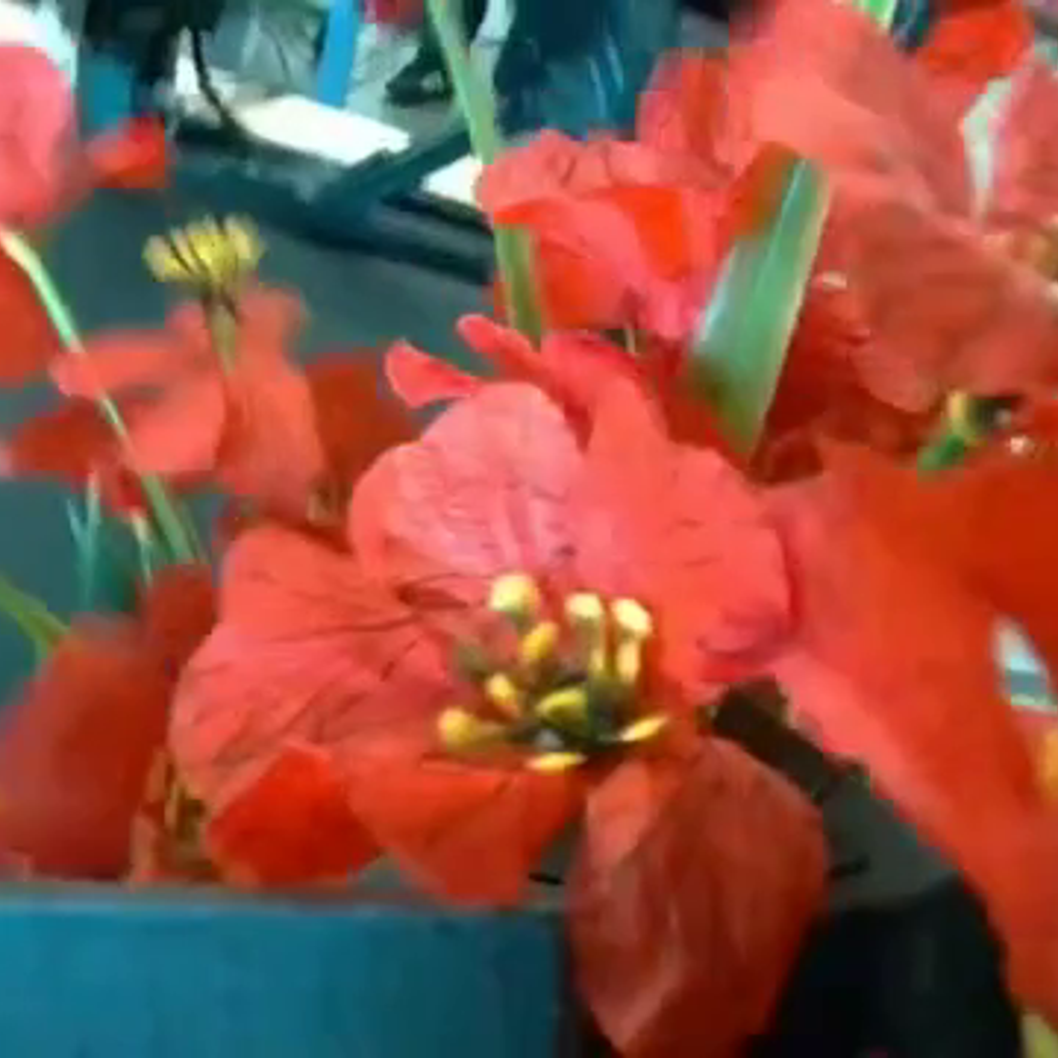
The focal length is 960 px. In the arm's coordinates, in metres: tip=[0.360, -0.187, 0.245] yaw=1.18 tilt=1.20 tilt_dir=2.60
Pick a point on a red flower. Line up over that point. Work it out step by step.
Red flower: at (556, 562)
Spot straight below the gripper: below the image
Error right in the image ≈ -0.019 m
Error up in the image ≈ -0.007 m (measured parallel to the ground, though from here the point appears above the landing spot)
Image right, in the arm's axes = (cos(yaw), sin(yaw)) = (cos(1.18), sin(1.18)) = (0.381, 0.925)
Image up, in the arm's axes = (-sin(yaw), cos(yaw)) = (-0.925, 0.381)
Move = error right × image right + error up × image up = -0.019 × (0.381, 0.925) + (-0.007) × (-0.925, 0.381) = (-0.001, -0.020) m
New position = tip + move = (0.360, -0.187) + (-0.001, -0.020) = (0.359, -0.207) m
Distance to move = √((-0.001)² + (-0.020)²) = 0.02002 m
Lined up to begin with (within 0.02 m)? 0.02002 ≥ 0.02, so no
